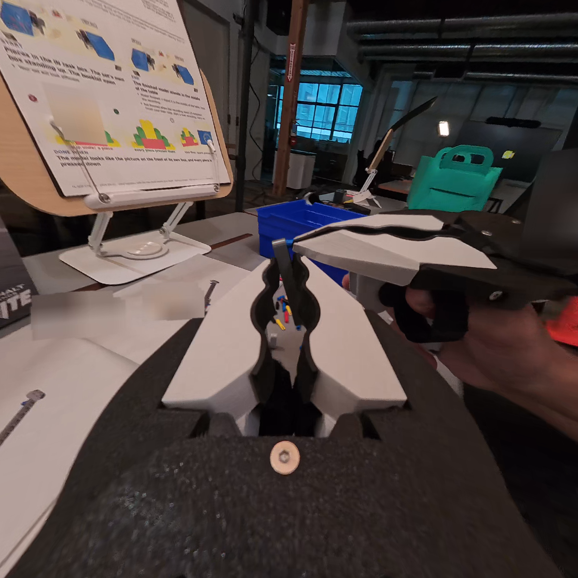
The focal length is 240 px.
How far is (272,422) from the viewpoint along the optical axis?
0.757ft

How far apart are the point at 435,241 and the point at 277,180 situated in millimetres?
4792

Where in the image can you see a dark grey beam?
[283,259]

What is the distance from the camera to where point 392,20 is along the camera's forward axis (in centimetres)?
385.8

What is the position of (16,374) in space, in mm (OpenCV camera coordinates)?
(-254, 80, 226)

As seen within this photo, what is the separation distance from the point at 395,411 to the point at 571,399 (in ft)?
0.60

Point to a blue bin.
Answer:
(300, 219)

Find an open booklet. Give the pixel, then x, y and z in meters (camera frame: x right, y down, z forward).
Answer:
(62, 375), at (-0.212, 0.081, 0.227)

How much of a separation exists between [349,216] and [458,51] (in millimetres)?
6054

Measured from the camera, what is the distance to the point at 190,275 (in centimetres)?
43.1

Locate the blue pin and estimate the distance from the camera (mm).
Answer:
[290,242], 137 mm

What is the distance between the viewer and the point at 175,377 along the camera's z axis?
7.0 centimetres

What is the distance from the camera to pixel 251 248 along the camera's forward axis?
0.58 m

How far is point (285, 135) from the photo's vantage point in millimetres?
4105

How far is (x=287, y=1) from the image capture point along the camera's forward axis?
399.2cm

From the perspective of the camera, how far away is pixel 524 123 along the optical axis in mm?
4551

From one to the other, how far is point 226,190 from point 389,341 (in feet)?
1.63

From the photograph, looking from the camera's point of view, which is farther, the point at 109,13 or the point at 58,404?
the point at 109,13

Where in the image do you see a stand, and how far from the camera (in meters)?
(217, 120), 0.475 meters

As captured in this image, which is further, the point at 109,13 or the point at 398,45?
the point at 398,45

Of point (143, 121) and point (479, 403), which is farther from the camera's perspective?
point (143, 121)

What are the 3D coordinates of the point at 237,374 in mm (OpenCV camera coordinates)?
(-15, 25, 71)
